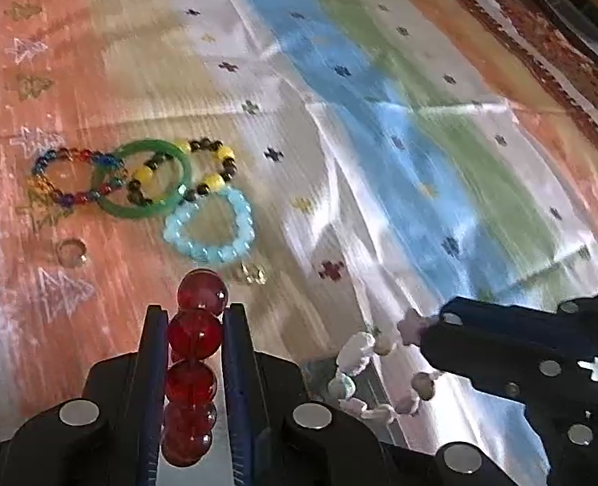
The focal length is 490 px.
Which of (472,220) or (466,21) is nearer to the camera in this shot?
(472,220)

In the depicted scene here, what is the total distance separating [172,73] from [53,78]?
112 mm

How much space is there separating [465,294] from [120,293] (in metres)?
0.274

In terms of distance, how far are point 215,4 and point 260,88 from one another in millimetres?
166

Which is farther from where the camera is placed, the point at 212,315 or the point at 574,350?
the point at 574,350

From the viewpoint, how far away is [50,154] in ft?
1.080

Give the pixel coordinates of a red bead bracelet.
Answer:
[192,379]

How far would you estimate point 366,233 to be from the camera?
397mm

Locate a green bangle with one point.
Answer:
(146, 179)

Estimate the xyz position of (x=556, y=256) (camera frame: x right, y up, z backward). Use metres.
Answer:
(0.279, -0.019, -0.478)

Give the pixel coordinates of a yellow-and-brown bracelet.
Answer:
(214, 167)

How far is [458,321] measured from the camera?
0.169 m

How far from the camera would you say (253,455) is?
0.074m

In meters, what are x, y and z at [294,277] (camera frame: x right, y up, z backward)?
(-0.003, -0.024, -0.347)

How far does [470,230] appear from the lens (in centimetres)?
45.0

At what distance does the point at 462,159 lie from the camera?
0.509 m

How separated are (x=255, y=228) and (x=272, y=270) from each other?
36mm

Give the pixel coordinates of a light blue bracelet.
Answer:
[210,227]

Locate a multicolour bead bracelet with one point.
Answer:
(66,175)

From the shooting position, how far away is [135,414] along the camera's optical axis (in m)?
0.078

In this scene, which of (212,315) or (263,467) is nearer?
(263,467)

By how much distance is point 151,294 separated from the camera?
0.299m
